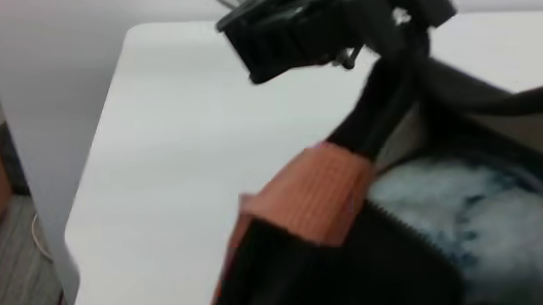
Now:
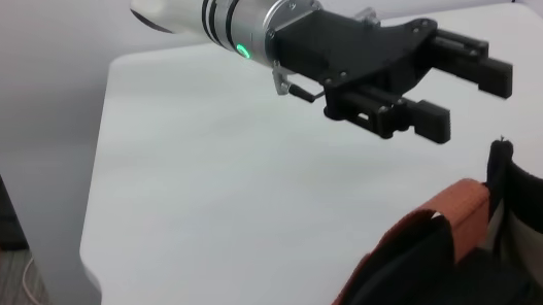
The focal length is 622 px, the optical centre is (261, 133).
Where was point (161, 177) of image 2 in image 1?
[158, 165]
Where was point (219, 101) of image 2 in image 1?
[232, 87]
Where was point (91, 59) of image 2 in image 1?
[108, 24]
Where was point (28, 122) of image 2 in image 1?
[40, 80]
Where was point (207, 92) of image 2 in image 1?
[221, 75]
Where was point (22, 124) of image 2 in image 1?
[33, 81]
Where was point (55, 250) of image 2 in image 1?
[58, 209]
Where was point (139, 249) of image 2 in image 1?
[124, 242]
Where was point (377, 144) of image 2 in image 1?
hidden
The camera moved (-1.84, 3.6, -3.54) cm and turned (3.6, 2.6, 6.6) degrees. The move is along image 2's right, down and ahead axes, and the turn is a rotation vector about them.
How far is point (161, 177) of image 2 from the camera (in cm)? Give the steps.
Match in image 1: (158, 165)
Lens distortion: small
With the camera's turn undone = (158, 165) rotated by (-3.6, -2.6, -6.6) degrees = (135, 218)
Disparity in y = 218 - 177 = 41 px
Pixels from centre = 218 - 133 = 85 px
Depth = (focal length × move down - pixels from centre × move ahead) / disparity = (622 × 3.6 - 85 × (-3.54)) / 41 = (2239.2 - (-300.9)) / 41 = 2540.1 / 41 = 62.0 cm
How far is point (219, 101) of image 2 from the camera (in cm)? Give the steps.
Match in image 1: (232, 87)
Lens distortion: small
With the camera's turn undone = (232, 87) rotated by (-3.6, -2.6, -6.6) degrees = (201, 131)
Disparity in y = 131 - 101 = 30 px
Pixels from centre = 131 - 133 = -2 px
Depth = (focal length × move down - pixels from centre × move ahead) / disparity = (622 × 3.6 - (-2) × (-3.54)) / 30 = (2239.2 - 7.08) / 30 = 2232.12 / 30 = 74.4 cm
